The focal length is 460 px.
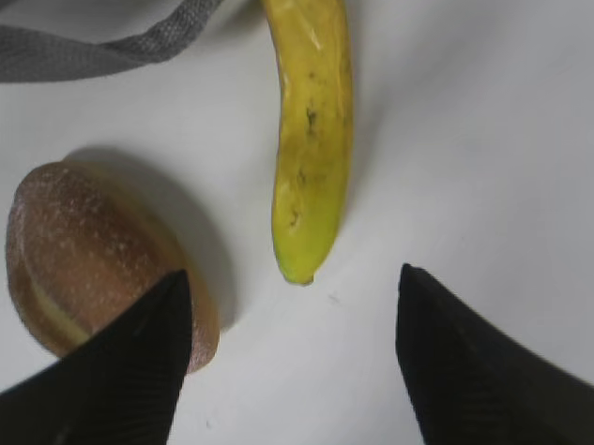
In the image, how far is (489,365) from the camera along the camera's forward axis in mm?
76

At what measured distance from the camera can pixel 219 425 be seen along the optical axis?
0.26 meters

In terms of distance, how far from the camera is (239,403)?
0.26m

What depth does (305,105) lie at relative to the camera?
19.9cm

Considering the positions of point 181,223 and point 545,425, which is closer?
point 545,425

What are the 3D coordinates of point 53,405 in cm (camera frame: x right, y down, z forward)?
(-3.4, 2.5, 6.6)

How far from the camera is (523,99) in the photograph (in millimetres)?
234

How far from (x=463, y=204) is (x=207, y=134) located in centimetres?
13.8

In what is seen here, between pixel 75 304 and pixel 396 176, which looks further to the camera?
pixel 396 176

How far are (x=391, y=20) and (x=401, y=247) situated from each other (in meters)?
0.12

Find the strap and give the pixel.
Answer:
[110,45]

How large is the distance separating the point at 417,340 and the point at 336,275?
0.14 meters

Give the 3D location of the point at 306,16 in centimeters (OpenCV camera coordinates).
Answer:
(0.4, -8.8, 19.3)

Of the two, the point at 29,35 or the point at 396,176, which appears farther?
the point at 396,176

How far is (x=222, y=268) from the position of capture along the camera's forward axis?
0.25 metres

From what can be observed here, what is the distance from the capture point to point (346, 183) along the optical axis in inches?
8.52

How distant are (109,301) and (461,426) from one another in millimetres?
147

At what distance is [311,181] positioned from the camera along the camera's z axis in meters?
0.21

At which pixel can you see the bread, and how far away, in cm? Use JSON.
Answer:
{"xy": [82, 251], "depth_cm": 18.5}
